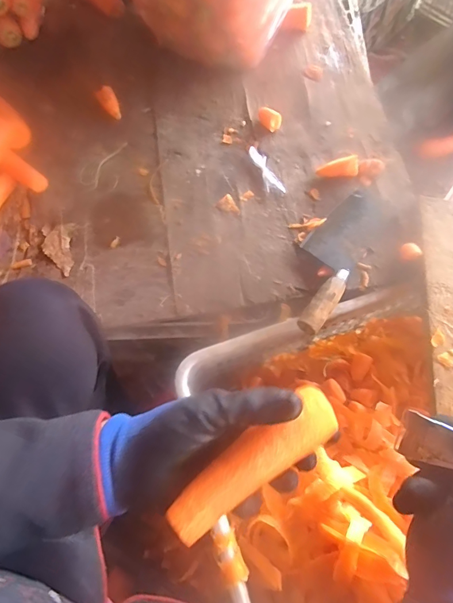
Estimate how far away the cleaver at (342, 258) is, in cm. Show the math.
Endpoints: (374, 196), (298, 326)
True size ~ 21.3 cm
Size in pixels = sqrt((374 - 298)**2 + (326 - 196)**2) = 151 px
Focal length ~ 390 px
Distance = focal length * true size / size in pixels = 390 * 21.3 / 151 = 55.0 cm
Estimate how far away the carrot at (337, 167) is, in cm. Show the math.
Endpoints: (315, 175), (359, 163)
True size ~ 6.9 cm
Size in pixels = sqrt((359 - 315)**2 + (175 - 163)**2) = 46 px
Distance = focal length * true size / size in pixels = 390 * 6.9 / 46 = 58.5 cm
